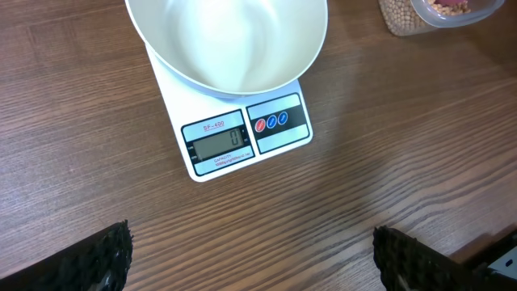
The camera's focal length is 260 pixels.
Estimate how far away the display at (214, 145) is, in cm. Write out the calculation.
Real span ≈ 5.2 cm
Edges: (195, 152), (241, 136)
Apparent span = √((241 − 195)² + (152 − 136)²) = 49 px
Distance = focal length × real span / apparent span = 260 × 5.2 / 49 = 27.6 cm
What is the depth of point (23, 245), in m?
0.239
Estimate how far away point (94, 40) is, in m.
0.273
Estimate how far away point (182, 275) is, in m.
0.274
